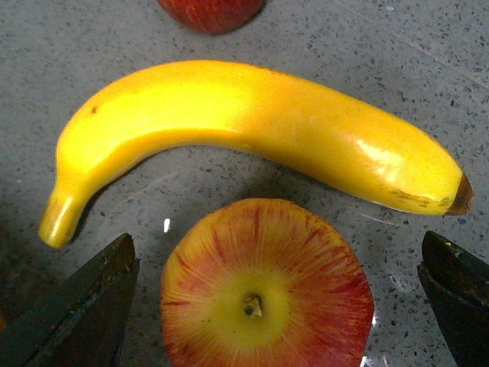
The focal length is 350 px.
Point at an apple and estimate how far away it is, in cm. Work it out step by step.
Pixel: (266, 286)
Edges: (161, 282), (367, 282)
Apparent size = 367 - 161 = 206 px
Actual size ≈ 6.0 cm
Depth = focal length * actual size / apparent size = 350 * 6.0 / 206 = 10.2 cm
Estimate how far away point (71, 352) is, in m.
0.07
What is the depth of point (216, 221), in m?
0.10
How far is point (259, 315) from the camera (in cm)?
9.5
